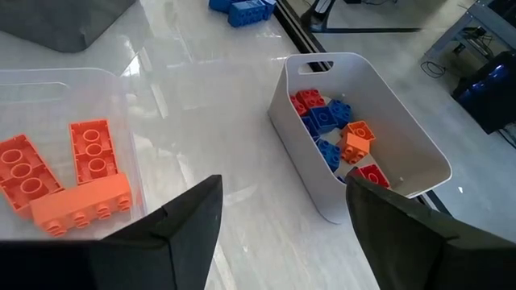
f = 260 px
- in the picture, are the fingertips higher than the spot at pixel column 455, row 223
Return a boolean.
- True.
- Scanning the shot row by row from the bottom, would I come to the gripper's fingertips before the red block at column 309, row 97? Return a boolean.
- True.
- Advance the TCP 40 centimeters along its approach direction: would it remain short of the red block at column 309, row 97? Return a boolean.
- False
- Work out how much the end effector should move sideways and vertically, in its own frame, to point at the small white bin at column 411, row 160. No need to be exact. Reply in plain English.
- Aligning the claw with the small white bin at column 411, row 160 in the gripper frame takes 18 centimeters right and 8 centimeters down.
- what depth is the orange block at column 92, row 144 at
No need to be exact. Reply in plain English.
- From the viewpoint of this photo, the orange block at column 92, row 144 is 22 centimeters away.
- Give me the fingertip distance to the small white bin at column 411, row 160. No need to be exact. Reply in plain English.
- Measured from the fingertips, the small white bin at column 411, row 160 is 28 centimeters away.
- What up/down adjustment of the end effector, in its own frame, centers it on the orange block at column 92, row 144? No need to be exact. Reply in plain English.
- The up/down move of the end effector in its own frame that lines it up with the orange block at column 92, row 144 is 2 centimeters down.
